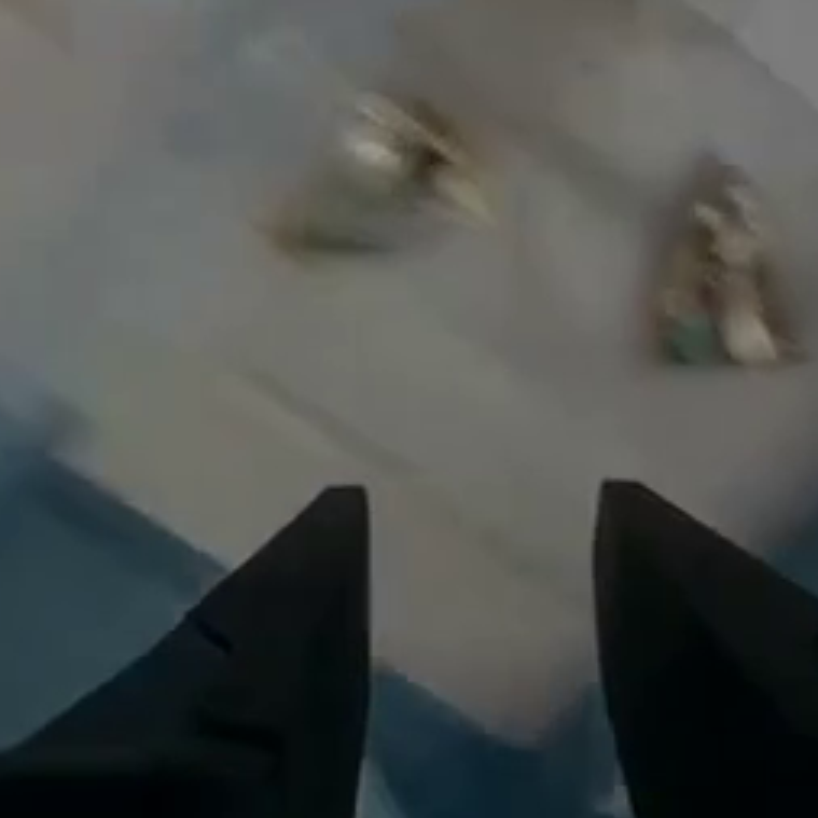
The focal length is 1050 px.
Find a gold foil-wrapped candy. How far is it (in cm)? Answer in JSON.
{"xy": [719, 305], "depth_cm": 23.4}
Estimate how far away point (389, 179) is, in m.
0.24
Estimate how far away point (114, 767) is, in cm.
3.5
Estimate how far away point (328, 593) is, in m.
0.08
